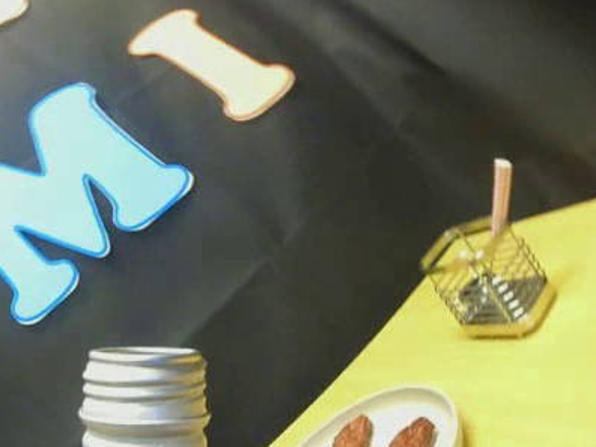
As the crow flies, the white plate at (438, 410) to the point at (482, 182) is sixty-six centimetres.
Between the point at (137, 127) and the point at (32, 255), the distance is twenty-eight centimetres.
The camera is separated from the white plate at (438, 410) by thirty-eight centimetres.
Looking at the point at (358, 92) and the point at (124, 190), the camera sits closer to the point at (124, 190).
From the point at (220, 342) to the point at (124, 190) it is twenty-eight centimetres.
